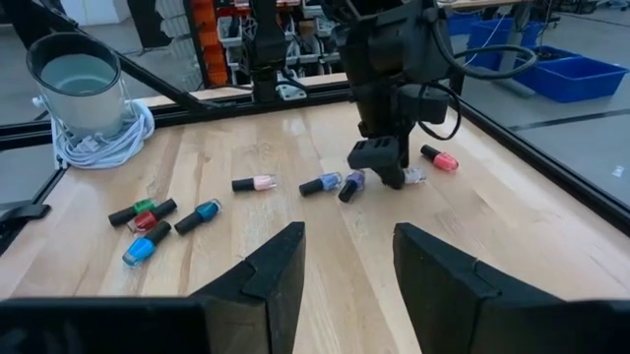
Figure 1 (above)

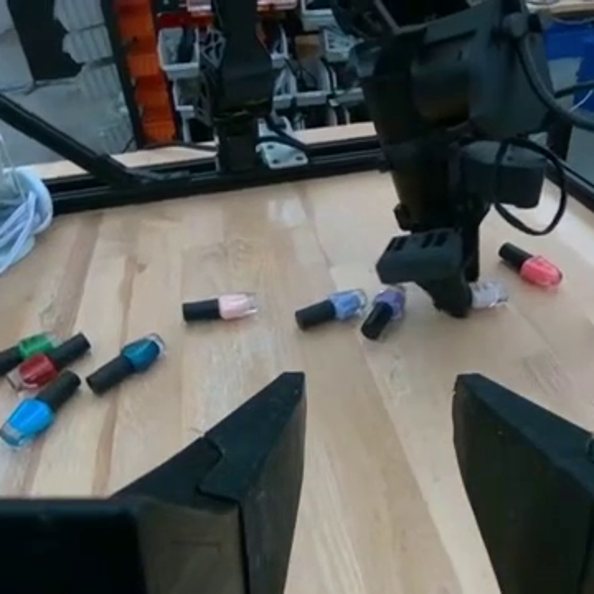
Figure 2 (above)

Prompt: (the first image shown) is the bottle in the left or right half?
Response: right

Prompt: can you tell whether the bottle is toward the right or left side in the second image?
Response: right

